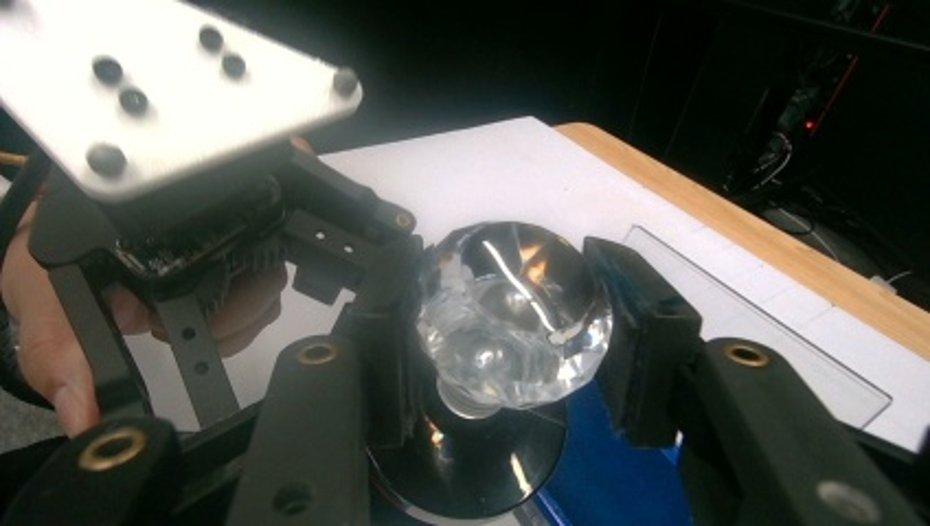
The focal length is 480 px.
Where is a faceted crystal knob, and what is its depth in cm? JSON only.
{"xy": [514, 318], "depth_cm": 8.6}
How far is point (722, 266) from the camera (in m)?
0.402
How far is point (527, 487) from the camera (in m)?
0.113
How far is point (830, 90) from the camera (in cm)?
164.2
